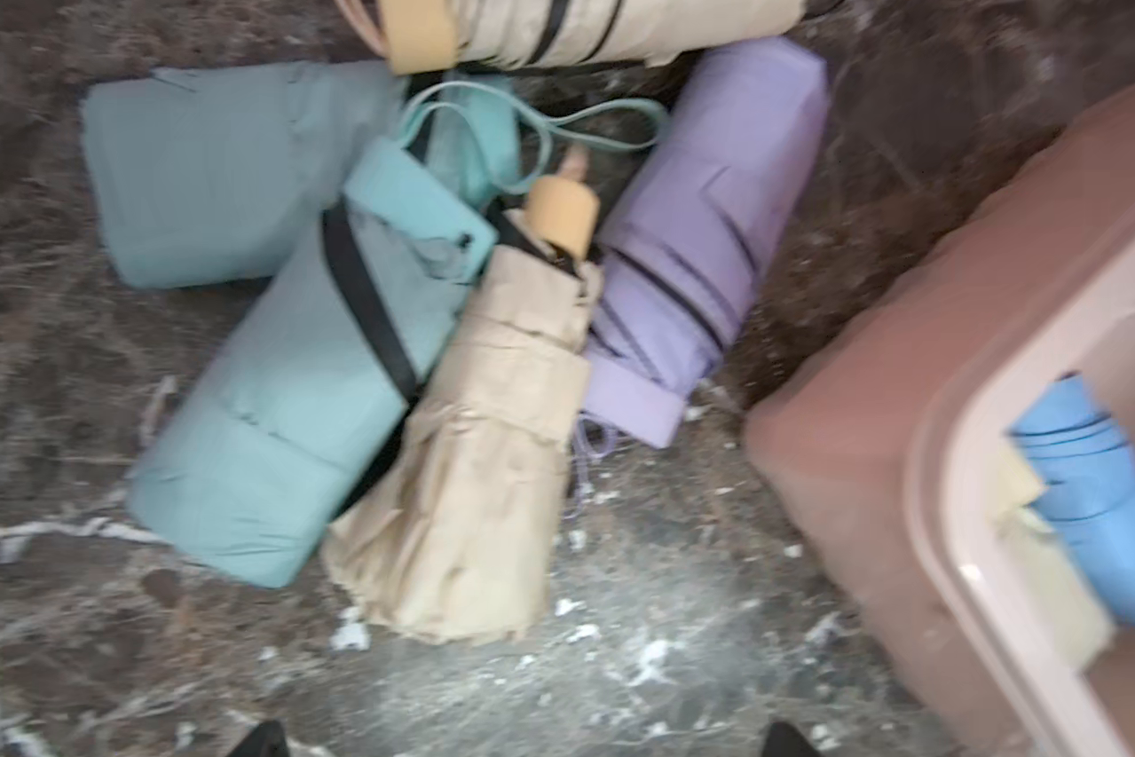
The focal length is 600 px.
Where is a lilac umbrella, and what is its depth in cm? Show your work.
Position in the image: (694, 227)
Opposite edges: (623, 195), (767, 269)
Size in pixels = √((767 − 623)² + (269 − 195)²) = 162 px
Actual size ≈ 6.5 cm
Distance = focal length × actual size ÷ size in pixels = 600 × 6.5 ÷ 162 = 24.1 cm
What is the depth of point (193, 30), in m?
0.241
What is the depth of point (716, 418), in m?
0.284
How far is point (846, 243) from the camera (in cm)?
28.7
